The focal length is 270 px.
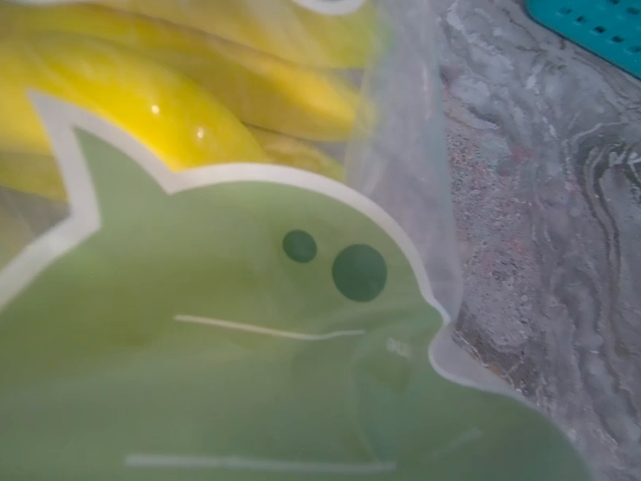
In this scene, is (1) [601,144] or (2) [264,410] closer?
(2) [264,410]

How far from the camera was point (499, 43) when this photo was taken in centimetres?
18.2

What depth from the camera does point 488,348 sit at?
0.585 ft

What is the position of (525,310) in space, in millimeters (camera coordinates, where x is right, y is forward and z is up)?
(126, 182, -40)

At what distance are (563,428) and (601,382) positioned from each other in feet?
0.12

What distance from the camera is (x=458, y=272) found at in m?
0.18

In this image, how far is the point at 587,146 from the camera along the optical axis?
0.617 feet

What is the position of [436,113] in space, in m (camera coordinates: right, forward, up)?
(0.071, 0.175, 0.074)

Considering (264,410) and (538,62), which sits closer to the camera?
(264,410)

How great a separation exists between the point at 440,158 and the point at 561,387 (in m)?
0.15

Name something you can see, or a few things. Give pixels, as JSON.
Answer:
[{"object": "bag", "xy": [253, 333]}, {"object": "banana", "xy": [120, 96]}]

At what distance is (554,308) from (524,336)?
0.03m

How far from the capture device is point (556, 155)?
18.5 centimetres

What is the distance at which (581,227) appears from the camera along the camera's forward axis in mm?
186

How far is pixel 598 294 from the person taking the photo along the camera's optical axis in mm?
187

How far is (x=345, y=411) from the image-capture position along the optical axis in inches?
5.70

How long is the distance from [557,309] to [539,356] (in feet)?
0.10
